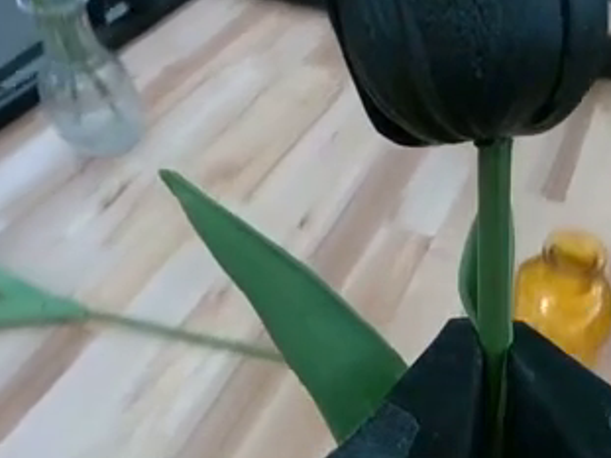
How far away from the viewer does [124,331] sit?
46.0cm

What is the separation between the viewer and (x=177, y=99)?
654mm

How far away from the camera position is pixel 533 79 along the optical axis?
0.267 feet

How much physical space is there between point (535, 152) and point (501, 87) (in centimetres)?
52.2

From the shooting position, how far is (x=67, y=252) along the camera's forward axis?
517mm

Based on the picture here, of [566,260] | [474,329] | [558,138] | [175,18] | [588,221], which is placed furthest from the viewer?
[175,18]

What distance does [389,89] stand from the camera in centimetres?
8.6

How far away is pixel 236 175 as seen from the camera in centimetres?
56.7

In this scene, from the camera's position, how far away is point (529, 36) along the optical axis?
0.260 feet

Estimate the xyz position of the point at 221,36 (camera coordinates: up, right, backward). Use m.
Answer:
(0.213, -0.089, -0.738)

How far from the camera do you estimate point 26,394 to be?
43.2 centimetres

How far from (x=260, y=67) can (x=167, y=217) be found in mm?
229

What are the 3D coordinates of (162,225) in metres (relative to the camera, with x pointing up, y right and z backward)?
(0.003, -0.109, -0.531)

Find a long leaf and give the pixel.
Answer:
[287, 315]

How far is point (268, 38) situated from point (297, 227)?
0.985 feet

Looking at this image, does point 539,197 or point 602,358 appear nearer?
point 602,358

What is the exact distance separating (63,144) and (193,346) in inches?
10.35

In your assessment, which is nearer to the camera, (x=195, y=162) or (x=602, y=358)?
(x=602, y=358)
